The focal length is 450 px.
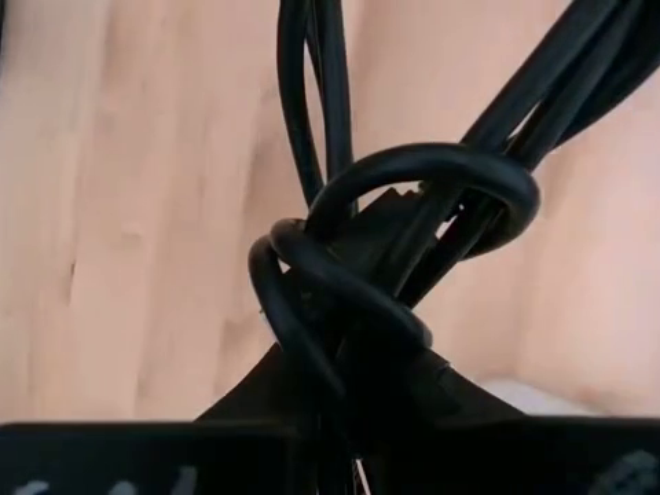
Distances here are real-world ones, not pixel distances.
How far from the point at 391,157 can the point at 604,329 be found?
27.5cm

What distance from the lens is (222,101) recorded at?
0.25 meters

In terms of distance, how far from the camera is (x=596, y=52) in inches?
2.83

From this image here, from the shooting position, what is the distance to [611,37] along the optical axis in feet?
0.23

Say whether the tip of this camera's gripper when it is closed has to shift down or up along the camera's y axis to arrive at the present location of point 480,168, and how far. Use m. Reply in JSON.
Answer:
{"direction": "up", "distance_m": 0.032}

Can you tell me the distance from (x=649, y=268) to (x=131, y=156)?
320 millimetres

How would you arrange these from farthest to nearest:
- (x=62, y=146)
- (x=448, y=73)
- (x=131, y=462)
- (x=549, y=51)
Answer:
(x=448, y=73) → (x=62, y=146) → (x=549, y=51) → (x=131, y=462)

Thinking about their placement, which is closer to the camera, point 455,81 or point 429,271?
point 429,271

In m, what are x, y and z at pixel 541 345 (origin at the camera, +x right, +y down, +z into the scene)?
(0.130, 0.061, 0.285)

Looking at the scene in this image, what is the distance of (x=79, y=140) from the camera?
240 mm

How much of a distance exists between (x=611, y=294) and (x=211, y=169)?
10.06 inches

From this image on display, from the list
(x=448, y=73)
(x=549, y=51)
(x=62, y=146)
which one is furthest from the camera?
(x=448, y=73)

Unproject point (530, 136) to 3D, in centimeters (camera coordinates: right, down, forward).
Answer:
(3.3, -1.8, 7.6)

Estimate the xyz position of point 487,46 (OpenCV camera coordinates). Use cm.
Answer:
(9.0, -11.7, 26.4)

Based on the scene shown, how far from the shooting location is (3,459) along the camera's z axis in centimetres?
3.4

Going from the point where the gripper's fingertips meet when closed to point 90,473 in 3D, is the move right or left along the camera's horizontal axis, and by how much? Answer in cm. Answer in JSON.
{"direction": "left", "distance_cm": 2.2}

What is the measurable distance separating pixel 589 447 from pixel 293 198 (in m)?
0.23

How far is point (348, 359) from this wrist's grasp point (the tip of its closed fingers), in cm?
2.7

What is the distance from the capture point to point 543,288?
0.28m

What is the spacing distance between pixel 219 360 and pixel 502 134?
0.23 metres

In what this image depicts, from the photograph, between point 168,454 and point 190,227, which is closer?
point 168,454

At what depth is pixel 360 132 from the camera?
0.26 metres

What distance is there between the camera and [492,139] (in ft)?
0.24

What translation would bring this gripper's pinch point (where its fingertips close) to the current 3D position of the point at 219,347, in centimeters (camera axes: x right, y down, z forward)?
(-6.9, 4.0, 15.0)

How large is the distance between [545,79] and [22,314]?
28.0 cm

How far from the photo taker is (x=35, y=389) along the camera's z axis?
0.25 metres

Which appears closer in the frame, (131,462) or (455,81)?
(131,462)
